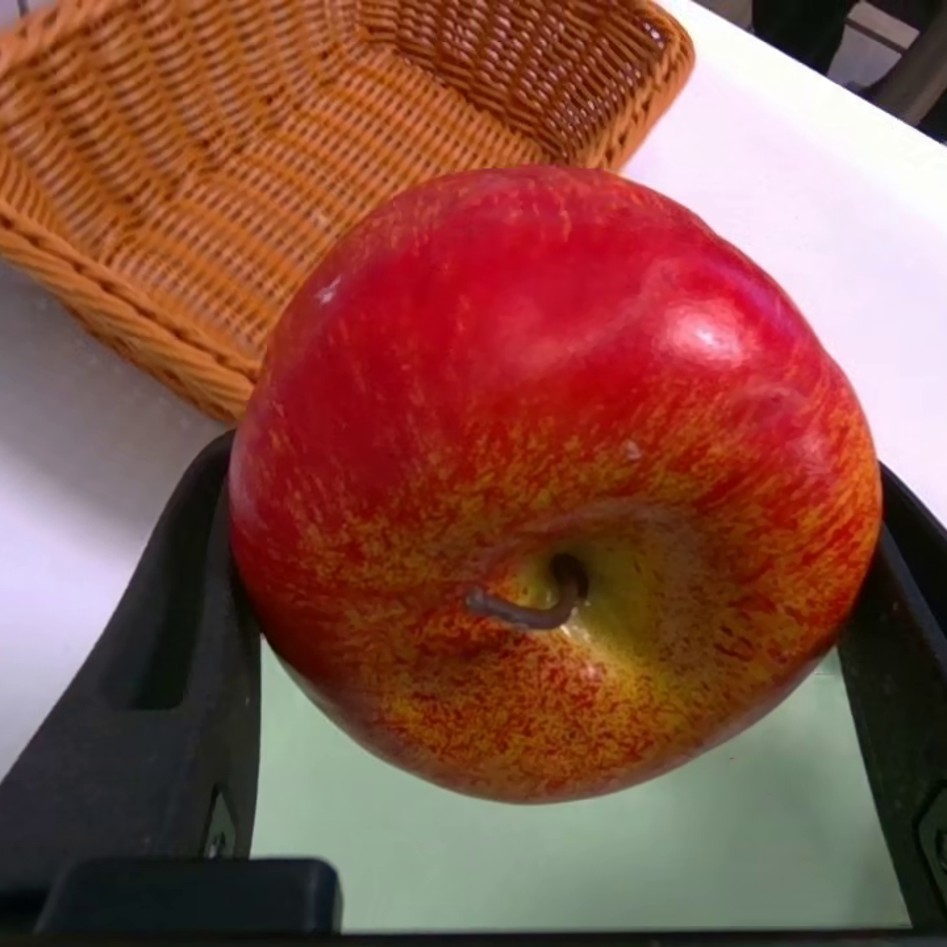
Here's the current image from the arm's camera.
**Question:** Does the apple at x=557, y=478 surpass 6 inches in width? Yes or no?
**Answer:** no

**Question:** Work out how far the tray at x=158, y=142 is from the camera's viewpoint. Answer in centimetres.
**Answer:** 35.5 centimetres

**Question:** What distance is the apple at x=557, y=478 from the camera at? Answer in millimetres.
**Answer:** 79 millimetres

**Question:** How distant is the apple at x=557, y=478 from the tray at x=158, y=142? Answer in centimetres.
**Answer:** 34.1 centimetres

